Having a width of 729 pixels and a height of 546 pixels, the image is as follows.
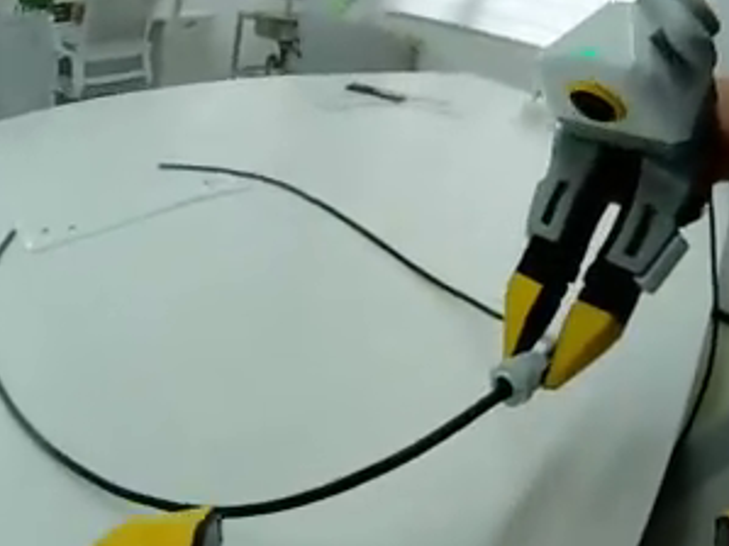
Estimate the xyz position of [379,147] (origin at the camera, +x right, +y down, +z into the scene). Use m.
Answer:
(0.022, -0.223, 0.903)

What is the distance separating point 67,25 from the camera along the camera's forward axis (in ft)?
8.063

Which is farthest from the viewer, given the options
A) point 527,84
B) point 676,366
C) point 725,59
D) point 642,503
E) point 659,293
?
point 527,84

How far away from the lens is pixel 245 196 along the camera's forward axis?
643mm

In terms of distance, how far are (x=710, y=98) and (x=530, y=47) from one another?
251.7 cm

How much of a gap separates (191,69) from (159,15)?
18.76 inches

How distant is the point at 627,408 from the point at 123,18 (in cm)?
301.8

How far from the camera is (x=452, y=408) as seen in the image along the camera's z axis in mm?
369

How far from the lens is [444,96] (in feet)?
4.893

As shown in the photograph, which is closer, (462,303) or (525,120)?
(462,303)

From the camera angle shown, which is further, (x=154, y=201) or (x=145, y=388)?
(x=154, y=201)

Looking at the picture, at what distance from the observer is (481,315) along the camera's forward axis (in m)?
0.482

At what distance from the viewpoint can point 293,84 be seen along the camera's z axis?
4.318ft

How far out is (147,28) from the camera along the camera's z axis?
2572 millimetres

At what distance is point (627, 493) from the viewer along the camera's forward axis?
12.00 inches

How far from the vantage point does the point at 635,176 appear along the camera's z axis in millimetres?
242

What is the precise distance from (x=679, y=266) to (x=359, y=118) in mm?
709

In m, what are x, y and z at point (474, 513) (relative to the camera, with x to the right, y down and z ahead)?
(0.063, 0.148, 0.289)

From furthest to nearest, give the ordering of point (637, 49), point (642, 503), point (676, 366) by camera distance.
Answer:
point (676, 366)
point (642, 503)
point (637, 49)

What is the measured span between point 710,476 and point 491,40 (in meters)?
2.646

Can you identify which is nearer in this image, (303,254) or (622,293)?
(622,293)

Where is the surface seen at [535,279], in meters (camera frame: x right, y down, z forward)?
(0.088, 0.003, 0.256)

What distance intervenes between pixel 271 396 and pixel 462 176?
1.900 feet
